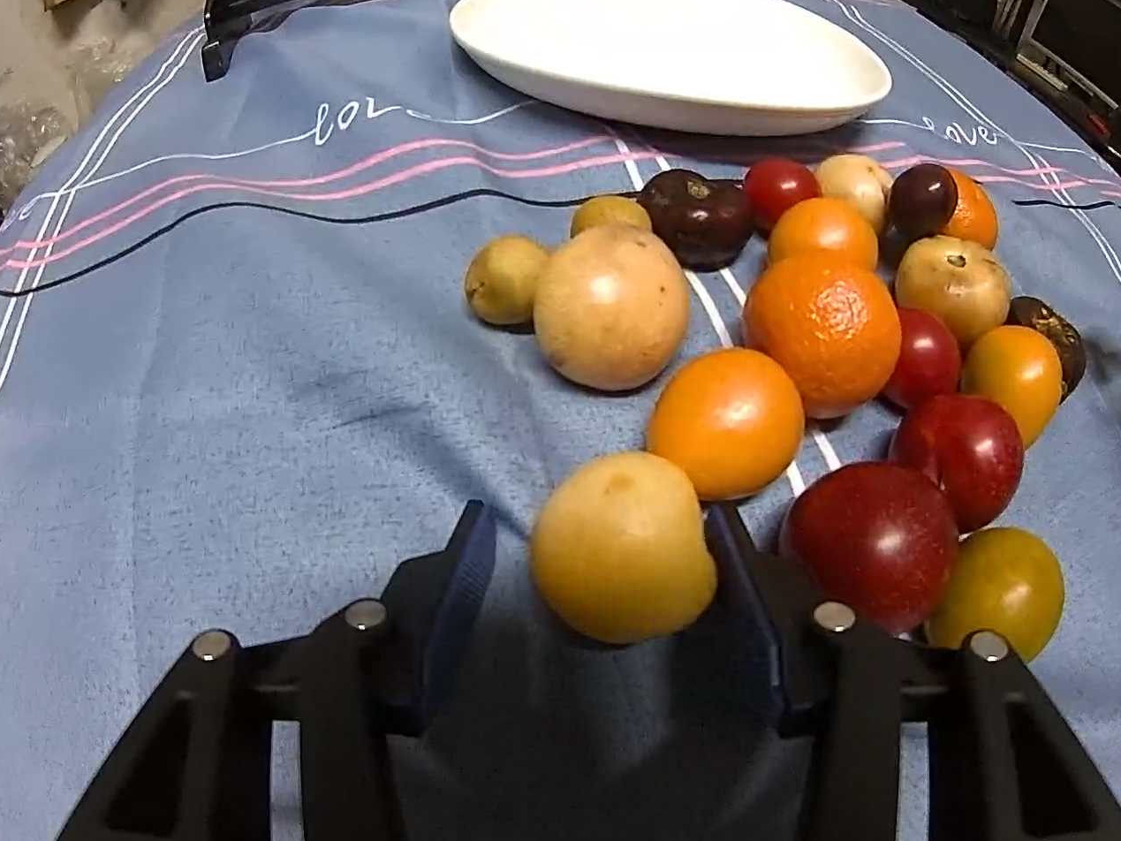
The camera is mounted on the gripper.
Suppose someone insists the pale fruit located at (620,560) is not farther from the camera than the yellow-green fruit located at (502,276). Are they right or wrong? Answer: Right.
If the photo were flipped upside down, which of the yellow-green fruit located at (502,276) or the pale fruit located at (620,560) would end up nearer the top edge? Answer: The pale fruit.
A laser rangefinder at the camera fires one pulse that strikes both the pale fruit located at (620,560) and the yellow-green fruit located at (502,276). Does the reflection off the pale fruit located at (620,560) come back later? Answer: No.
